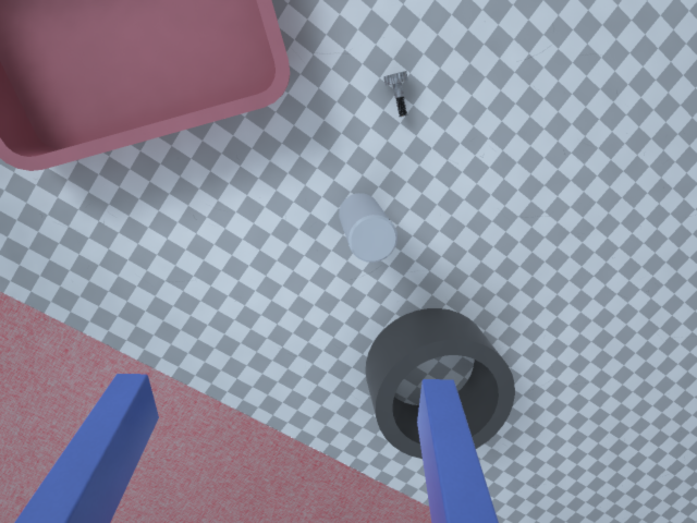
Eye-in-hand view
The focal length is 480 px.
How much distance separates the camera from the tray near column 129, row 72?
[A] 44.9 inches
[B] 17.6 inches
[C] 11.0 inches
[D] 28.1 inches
C

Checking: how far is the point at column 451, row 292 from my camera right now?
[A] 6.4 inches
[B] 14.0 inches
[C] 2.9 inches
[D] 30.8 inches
B

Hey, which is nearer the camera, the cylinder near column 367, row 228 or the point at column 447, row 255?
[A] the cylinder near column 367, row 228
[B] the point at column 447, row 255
A

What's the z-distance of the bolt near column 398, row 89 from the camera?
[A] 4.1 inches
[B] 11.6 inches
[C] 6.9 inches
B

